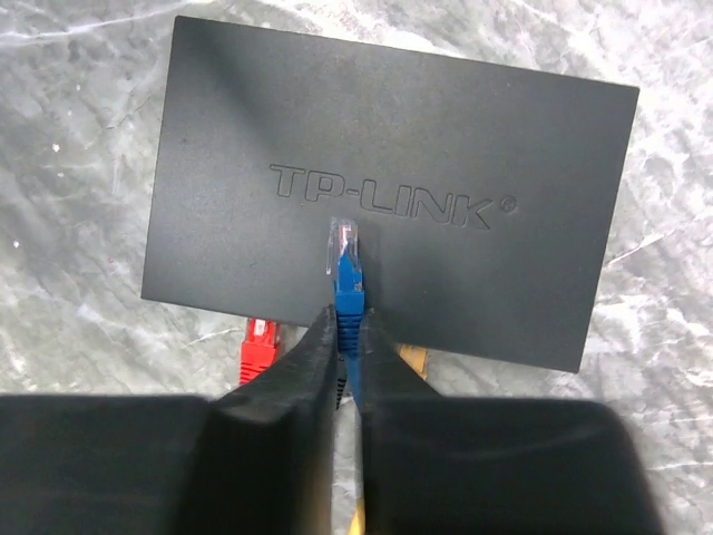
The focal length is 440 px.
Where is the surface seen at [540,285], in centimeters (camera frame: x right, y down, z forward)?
(6.0, 0.7, 15.0)

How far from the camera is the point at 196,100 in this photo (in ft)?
0.492

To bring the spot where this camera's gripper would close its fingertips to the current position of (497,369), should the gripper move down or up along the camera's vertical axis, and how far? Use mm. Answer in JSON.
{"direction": "down", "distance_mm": 24}

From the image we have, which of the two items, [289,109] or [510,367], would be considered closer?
[289,109]

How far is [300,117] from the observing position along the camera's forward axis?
0.149 meters

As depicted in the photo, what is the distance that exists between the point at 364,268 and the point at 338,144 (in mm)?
43

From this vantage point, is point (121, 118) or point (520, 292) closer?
point (520, 292)

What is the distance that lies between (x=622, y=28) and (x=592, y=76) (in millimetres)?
21

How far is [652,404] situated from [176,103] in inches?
8.53

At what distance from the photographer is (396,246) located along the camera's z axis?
0.151 m

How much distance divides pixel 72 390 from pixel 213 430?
0.641 ft

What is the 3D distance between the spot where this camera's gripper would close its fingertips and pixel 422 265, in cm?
3.1

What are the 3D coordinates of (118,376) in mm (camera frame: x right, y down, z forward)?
(-105, 47, 186)

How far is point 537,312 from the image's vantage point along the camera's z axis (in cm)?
15.1

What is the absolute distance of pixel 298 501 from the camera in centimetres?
6.4

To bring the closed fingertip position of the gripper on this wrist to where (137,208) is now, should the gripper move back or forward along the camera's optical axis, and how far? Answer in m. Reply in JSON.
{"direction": "forward", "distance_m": 0.030}

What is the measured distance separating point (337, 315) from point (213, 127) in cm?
7.8

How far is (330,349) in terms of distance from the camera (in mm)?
105

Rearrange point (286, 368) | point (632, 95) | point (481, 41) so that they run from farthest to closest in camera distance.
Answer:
point (481, 41) > point (632, 95) > point (286, 368)

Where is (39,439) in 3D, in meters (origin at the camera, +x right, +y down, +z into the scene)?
(-0.024, 0.013, 0.032)

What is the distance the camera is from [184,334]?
18.3cm

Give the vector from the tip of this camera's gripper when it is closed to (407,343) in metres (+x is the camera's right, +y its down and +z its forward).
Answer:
(0.020, 0.009, 0.005)

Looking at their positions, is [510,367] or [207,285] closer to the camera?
[207,285]

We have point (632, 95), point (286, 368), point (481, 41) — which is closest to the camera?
point (286, 368)

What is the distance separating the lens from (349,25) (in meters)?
0.170

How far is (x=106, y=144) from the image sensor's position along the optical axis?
0.178m

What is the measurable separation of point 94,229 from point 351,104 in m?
0.120
